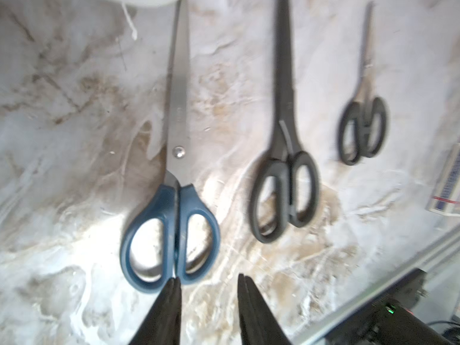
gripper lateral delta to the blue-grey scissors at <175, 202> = left 0.9 inches
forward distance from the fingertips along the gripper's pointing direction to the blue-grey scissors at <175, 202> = 1.6 inches
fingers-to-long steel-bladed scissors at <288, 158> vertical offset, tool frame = up 1.2 inches
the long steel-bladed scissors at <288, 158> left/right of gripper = right
